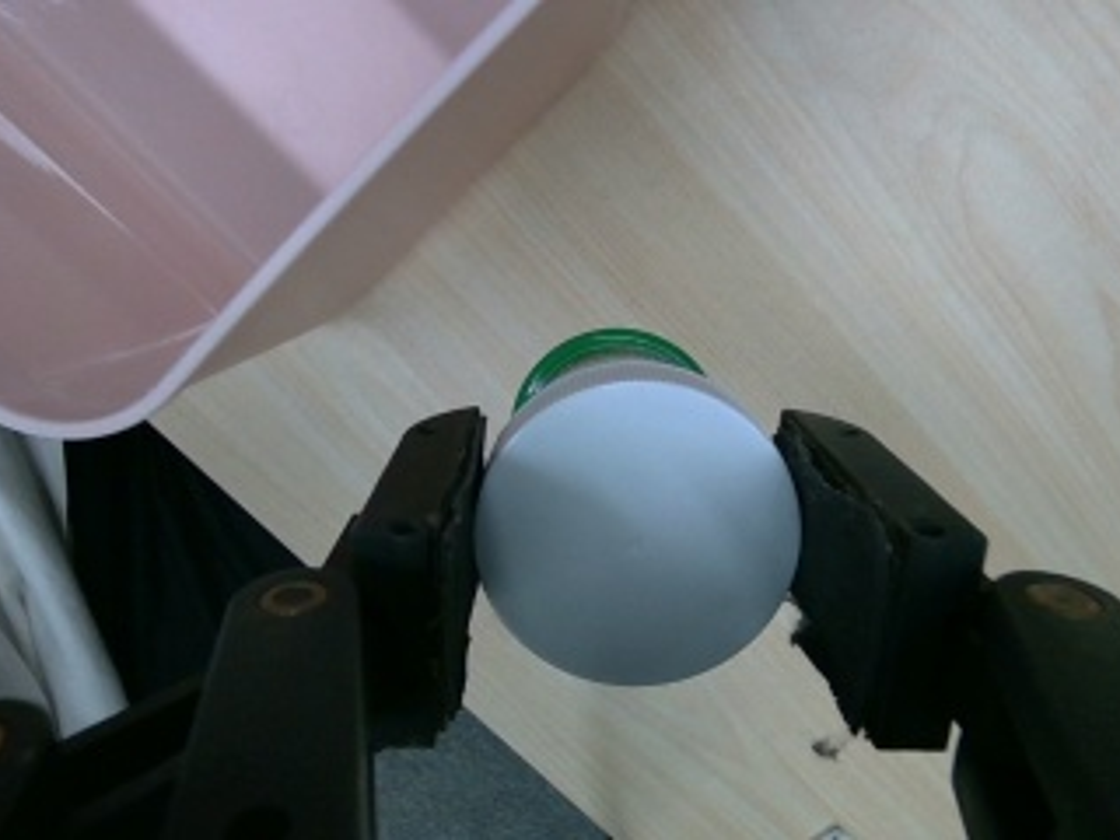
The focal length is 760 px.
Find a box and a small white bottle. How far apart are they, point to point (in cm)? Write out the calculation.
Box: at (134, 180), depth: about 23.7 cm
Small white bottle: at (638, 516), depth: about 8.5 cm
Difference across the image: about 16.7 cm
Depth difference = 23.7 - 8.5 = 15.2 cm
Distance = sqrt(difference across the image^2 + depth difference^2) = sqrt(16.7^2 + 15.2^2) = 22.6 cm
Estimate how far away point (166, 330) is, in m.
0.246
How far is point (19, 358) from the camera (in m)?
0.141
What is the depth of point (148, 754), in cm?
6.3
